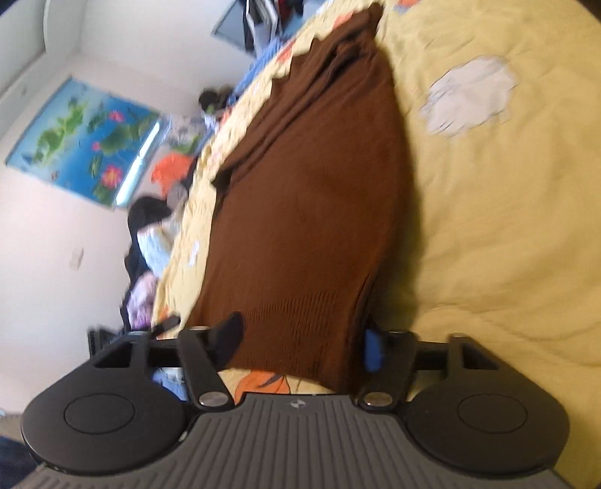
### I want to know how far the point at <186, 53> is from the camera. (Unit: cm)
223.3 centimetres

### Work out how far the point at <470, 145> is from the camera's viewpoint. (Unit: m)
0.134 metres

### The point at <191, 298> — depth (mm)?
518 millimetres

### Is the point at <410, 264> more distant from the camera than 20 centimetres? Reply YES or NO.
NO

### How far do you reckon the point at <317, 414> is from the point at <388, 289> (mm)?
118 millimetres

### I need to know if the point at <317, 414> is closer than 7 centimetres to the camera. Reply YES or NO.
YES

